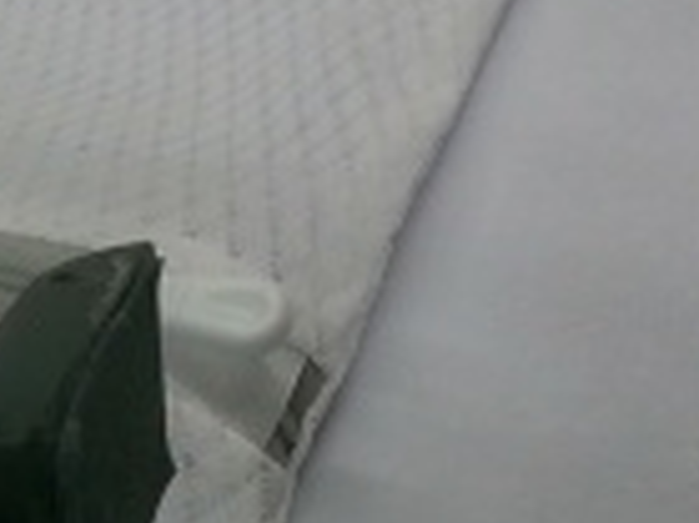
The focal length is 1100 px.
- How far into the scene is the spot at (x=304, y=118), counting from the camera (cm)?
- Roughly 20.5 cm from the viewpoint.
- How far back from the lens is the spot at (x=580, y=143) (cm)?
- 18.9 cm from the camera.
- How far off is the spot at (x=394, y=419) from whoever took this picture (cm)?
- The camera is 15.8 cm from the spot at (x=394, y=419).
- In this picture, how far from the camera is the spot at (x=394, y=455) (cm)?
- The depth is 15.4 cm.
- What's the depth of the spot at (x=465, y=118) in this frame (cm)?
- About 19.8 cm from the camera.
